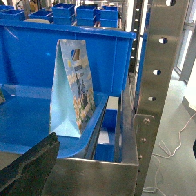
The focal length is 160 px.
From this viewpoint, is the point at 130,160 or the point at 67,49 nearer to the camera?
the point at 130,160

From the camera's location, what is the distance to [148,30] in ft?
0.772

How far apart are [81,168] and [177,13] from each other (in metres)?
0.239

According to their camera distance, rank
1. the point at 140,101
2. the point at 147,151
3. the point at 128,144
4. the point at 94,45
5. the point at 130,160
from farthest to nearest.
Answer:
the point at 94,45 → the point at 147,151 → the point at 140,101 → the point at 128,144 → the point at 130,160

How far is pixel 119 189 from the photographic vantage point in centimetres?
20.1

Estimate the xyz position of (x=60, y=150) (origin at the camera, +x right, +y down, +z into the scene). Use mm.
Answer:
(-47, 66, 207)

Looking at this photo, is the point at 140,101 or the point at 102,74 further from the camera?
the point at 102,74

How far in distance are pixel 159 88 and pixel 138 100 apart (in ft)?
0.137

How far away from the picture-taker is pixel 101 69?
0.428 metres

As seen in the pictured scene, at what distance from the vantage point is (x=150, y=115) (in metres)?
0.300

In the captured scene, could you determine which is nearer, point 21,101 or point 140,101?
point 140,101

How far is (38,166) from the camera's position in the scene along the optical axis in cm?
7.8

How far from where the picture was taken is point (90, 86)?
1.151ft

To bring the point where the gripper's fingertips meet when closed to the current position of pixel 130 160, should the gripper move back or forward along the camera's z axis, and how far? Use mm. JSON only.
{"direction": "forward", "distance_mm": 95}

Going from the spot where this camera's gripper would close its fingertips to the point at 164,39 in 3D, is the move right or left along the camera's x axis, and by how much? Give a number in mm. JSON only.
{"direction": "right", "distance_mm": 80}

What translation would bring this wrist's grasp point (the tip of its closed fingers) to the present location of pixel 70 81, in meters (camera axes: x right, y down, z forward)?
(-0.059, -0.050, 0.154)

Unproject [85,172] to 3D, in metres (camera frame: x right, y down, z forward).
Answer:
(-0.015, 0.091, 0.200)

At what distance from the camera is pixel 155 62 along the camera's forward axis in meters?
0.253

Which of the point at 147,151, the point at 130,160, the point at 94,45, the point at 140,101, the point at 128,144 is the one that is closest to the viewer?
the point at 130,160

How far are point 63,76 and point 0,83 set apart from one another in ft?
1.007

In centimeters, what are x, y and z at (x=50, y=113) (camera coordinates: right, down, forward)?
(-7.4, 2.5, 26.6)

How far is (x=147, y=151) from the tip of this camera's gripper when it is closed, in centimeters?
27.1

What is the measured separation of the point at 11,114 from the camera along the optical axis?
1.187 feet

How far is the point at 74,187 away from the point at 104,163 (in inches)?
2.15

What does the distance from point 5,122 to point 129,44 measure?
0.327 meters

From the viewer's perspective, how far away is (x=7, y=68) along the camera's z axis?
0.467 metres
